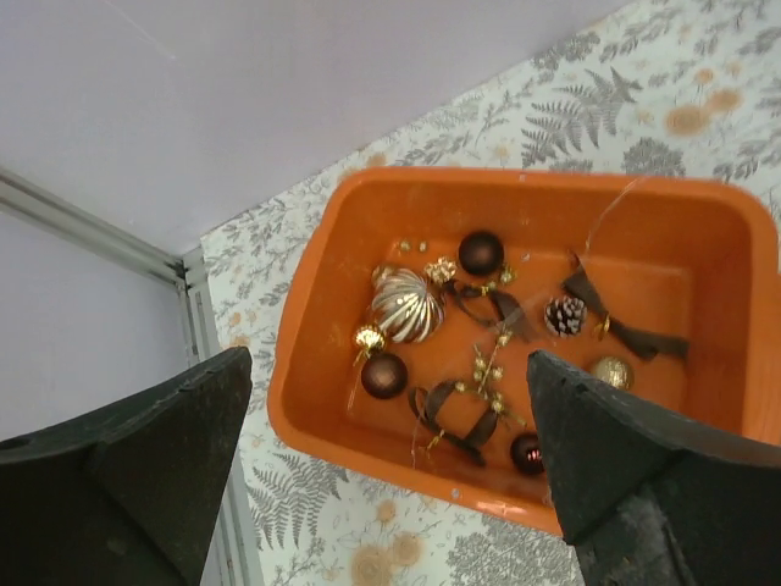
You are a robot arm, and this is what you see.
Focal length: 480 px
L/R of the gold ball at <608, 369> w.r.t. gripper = right
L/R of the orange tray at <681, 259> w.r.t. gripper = right
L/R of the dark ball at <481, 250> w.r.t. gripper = right
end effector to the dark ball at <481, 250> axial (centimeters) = 26
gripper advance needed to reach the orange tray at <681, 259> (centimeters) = 23
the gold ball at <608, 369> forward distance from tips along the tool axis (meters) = 0.14
